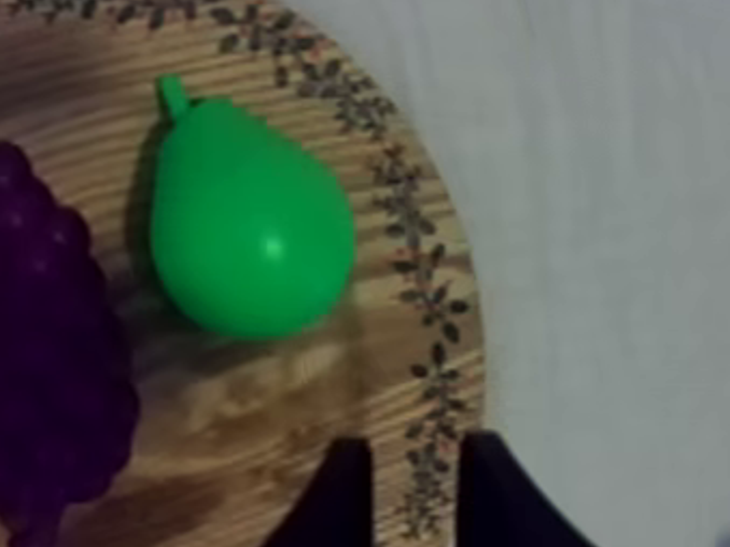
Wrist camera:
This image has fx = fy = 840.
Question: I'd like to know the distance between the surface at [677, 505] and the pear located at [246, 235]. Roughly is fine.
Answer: 283 mm

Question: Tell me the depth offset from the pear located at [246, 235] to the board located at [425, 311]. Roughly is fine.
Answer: Close to 79 mm.

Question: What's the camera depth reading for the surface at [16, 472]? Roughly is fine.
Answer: Estimated at 251 mm.

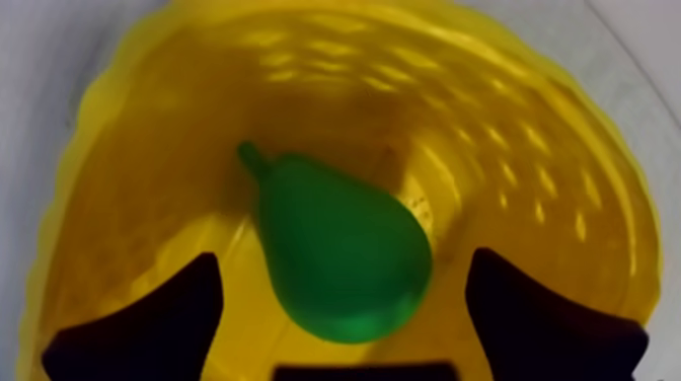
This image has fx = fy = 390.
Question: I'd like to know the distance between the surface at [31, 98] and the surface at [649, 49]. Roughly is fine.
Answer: 396 mm

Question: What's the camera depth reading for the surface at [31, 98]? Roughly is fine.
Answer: Estimated at 160 mm.

